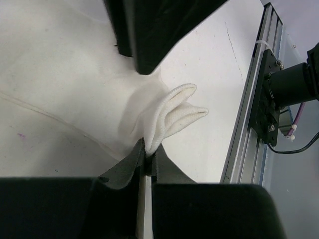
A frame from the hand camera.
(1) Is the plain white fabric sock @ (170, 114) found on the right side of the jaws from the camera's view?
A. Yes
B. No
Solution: A
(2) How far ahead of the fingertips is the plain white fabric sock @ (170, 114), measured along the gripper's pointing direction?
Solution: 14 millimeters.
